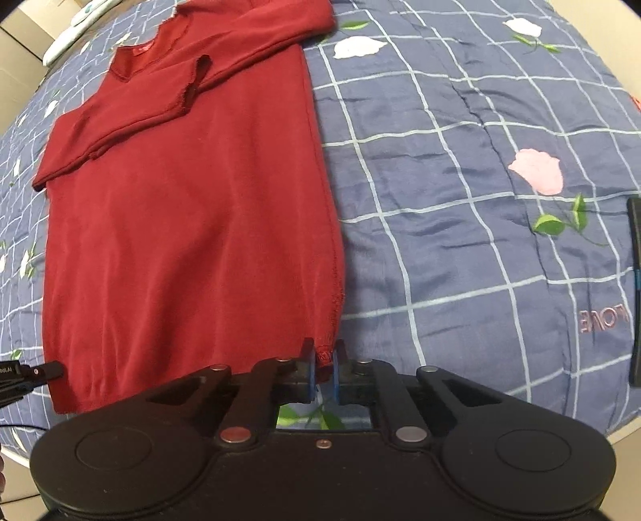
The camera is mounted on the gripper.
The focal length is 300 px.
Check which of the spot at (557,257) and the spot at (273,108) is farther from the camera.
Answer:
That's the spot at (273,108).
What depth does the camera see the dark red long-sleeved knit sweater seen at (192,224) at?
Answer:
Somewhere near 22.2 cm.
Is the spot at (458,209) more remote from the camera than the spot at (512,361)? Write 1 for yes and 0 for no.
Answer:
1
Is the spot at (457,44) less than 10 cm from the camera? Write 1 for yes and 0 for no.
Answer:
0
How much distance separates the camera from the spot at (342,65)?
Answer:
It's roughly 23.5 cm from the lens.
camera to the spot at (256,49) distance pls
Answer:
Around 24.7 cm.
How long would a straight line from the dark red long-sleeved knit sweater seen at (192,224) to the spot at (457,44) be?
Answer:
That's roughly 32.1 cm.
